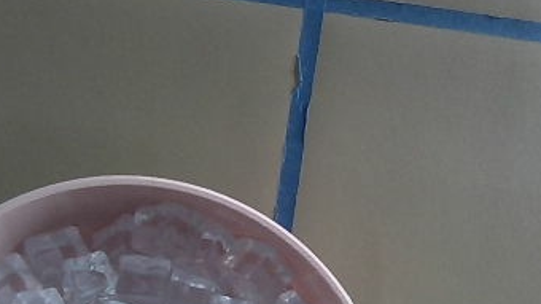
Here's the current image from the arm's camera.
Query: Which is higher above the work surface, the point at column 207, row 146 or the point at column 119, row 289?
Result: It's the point at column 119, row 289.
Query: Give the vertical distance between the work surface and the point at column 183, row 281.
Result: It's 2.0 inches up.
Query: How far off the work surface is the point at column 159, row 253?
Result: It's 1.9 inches up.
